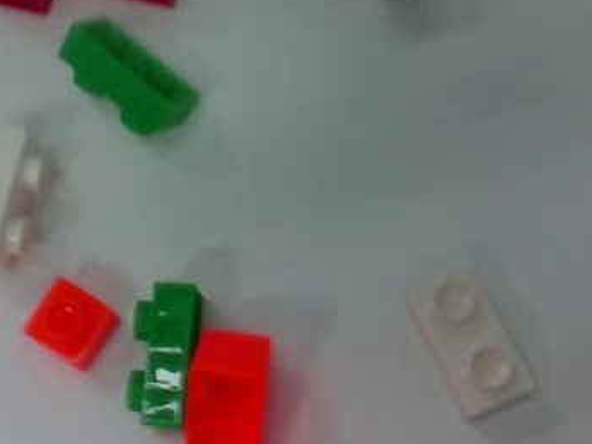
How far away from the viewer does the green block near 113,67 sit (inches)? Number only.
9.6
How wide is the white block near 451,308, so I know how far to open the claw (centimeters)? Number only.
1.7
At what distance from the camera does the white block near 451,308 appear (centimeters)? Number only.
23.7
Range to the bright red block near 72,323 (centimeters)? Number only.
23.6
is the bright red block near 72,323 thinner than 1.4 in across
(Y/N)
Y
